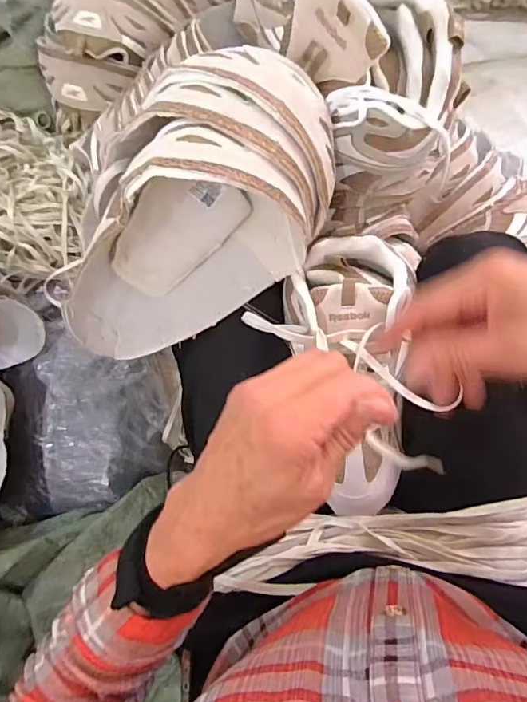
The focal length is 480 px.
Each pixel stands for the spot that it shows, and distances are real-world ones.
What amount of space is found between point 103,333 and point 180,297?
0.082 m

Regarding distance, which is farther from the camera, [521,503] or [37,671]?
[521,503]

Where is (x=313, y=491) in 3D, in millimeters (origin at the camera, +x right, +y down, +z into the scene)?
(23, 66, 224)

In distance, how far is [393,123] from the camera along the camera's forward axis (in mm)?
378

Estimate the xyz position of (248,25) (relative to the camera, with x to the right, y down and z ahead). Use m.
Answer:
(-0.024, -0.535, 0.784)

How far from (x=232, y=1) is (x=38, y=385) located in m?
0.680

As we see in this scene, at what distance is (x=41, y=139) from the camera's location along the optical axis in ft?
2.625

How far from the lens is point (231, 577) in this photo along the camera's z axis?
41.7cm

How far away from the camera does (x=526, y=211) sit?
0.534 meters

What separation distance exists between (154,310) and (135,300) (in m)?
0.021

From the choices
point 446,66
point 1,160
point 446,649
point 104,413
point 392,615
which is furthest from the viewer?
point 1,160

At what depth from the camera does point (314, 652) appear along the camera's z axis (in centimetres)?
25.6

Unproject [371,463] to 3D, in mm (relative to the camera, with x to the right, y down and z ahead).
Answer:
(93, 96, 410)

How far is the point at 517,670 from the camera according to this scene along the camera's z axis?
0.741 ft

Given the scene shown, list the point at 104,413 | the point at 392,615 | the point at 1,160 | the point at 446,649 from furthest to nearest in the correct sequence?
the point at 1,160 → the point at 104,413 → the point at 392,615 → the point at 446,649

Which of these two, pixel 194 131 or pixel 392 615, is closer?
pixel 392 615

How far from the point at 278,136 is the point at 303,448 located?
0.243m

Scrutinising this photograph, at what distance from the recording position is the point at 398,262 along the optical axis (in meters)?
0.422

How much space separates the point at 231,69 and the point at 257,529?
30.8 cm

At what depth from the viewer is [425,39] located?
378mm

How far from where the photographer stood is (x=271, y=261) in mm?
432

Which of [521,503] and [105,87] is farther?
[105,87]

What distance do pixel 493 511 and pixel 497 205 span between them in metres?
0.339
